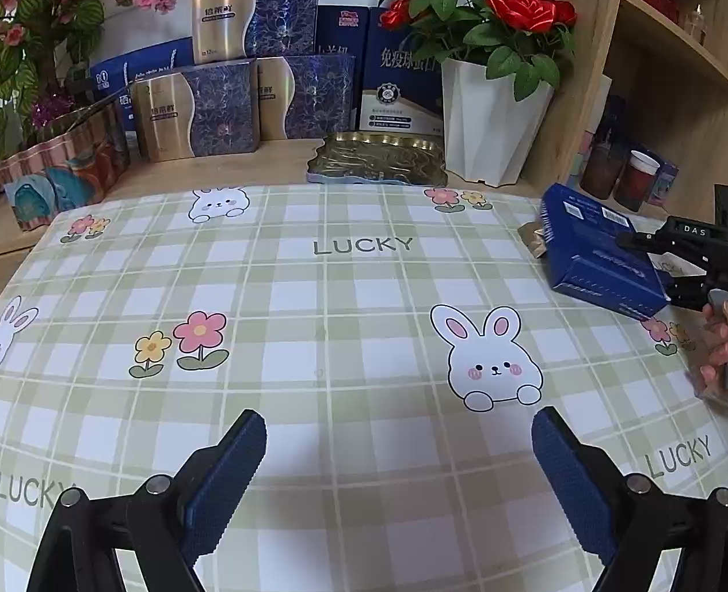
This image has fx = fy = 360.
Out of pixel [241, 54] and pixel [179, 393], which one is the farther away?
Pixel [241, 54]
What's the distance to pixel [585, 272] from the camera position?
About 25.7 cm
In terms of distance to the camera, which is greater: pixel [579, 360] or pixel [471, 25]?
Pixel [471, 25]
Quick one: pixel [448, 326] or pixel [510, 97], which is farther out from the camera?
Pixel [510, 97]
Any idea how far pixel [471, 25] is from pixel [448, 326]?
About 36.6 cm
